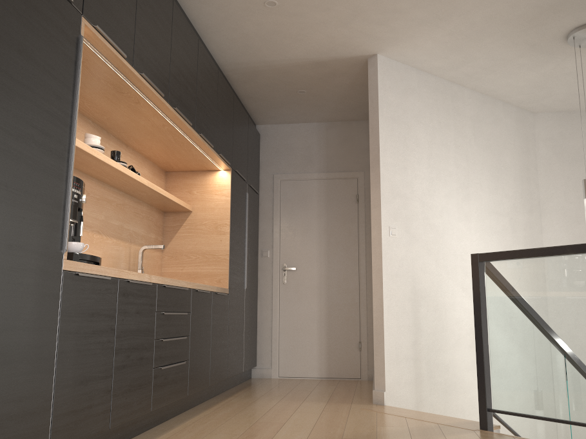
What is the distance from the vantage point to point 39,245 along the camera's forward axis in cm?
210

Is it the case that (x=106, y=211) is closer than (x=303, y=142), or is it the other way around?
(x=106, y=211)

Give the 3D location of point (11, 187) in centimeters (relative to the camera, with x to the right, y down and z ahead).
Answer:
(-96, -11, 194)

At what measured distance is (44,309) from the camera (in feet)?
6.98

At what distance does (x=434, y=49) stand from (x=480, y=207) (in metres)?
1.50

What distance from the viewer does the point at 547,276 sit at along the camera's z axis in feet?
10.1

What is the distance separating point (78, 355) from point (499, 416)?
2388 millimetres

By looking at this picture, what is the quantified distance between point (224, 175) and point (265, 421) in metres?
2.24

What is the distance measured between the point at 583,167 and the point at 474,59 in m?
1.96

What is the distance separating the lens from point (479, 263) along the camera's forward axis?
11.2 feet

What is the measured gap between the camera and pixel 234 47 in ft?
14.6

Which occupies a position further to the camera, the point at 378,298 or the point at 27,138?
the point at 378,298

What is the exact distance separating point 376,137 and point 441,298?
1.41 meters

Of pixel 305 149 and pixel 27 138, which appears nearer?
pixel 27 138

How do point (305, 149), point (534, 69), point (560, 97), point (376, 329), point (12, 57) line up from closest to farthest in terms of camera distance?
point (12, 57) → point (376, 329) → point (534, 69) → point (560, 97) → point (305, 149)

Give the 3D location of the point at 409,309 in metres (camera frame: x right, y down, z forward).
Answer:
(0.90, 0.69, 4.40)

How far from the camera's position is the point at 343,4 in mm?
3833

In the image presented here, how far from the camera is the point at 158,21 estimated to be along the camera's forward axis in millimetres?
3311

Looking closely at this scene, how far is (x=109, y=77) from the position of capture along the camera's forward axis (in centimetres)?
303

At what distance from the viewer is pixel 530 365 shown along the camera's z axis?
3098 mm

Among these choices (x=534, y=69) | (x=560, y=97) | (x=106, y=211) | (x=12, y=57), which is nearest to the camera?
(x=12, y=57)

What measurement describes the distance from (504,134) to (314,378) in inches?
120

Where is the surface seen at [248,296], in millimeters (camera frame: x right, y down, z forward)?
(-432, 743, 5555)
